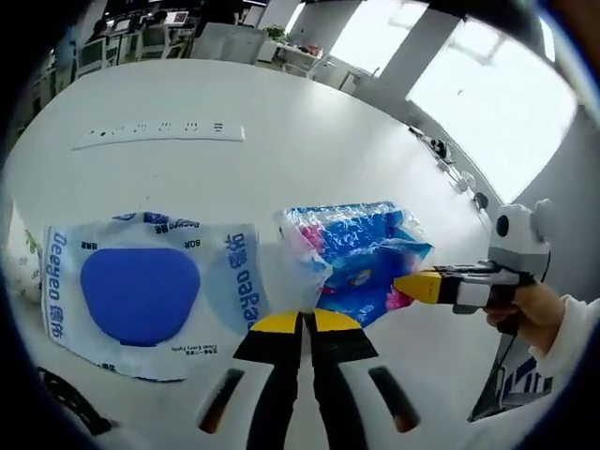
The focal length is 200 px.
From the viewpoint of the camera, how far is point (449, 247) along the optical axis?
0.343 m

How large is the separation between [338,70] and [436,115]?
6.808 feet

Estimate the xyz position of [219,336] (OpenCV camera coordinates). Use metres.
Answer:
(-0.059, 0.077, 0.110)

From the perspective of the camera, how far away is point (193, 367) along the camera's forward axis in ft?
0.285

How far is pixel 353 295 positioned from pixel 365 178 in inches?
9.57

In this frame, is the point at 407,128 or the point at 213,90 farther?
the point at 407,128

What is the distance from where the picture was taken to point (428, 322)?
0.204 metres

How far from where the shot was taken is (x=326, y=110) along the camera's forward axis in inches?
19.28

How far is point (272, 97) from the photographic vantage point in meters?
0.401

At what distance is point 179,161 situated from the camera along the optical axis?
0.619 ft

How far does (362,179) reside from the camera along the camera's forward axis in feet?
1.068

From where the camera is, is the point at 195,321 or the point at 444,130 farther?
the point at 444,130

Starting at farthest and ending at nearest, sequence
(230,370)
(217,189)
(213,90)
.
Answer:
(213,90), (217,189), (230,370)

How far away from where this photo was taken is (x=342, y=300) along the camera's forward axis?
0.452ft

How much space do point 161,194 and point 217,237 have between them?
0.274 feet

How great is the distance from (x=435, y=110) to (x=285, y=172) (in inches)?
93.83

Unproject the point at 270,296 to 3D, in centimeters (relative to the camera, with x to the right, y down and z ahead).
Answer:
(-2.9, 6.0, 15.2)

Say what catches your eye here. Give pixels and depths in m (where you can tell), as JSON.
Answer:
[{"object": "white tissue pack", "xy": [142, 290], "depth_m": 0.098}, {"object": "white table", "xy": [309, 140], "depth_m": 0.333}, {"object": "crinkly blue plastic bag", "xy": [361, 253], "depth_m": 0.141}, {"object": "white power strip", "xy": [159, 135], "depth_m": 0.197}, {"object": "black cable", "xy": [66, 403]}]
